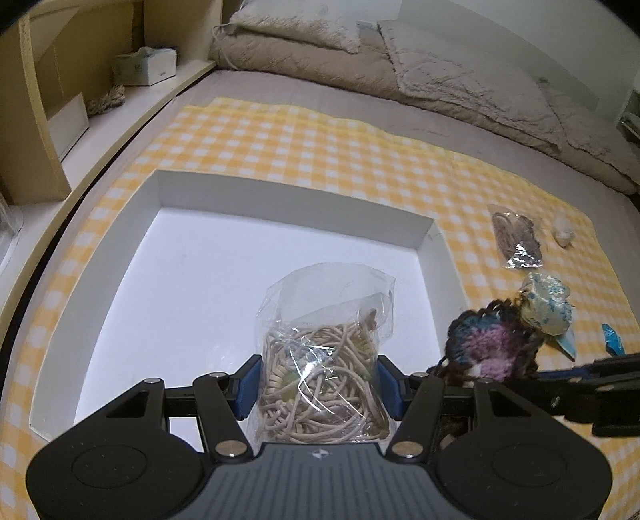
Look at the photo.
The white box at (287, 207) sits 0.304 m from the camera.
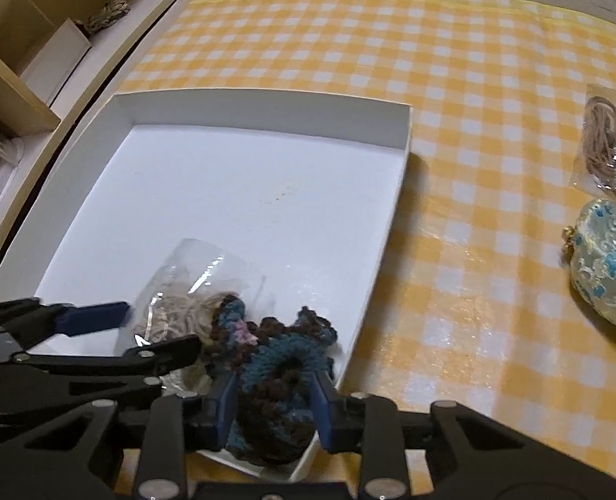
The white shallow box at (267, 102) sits 0.321 m from the camera.
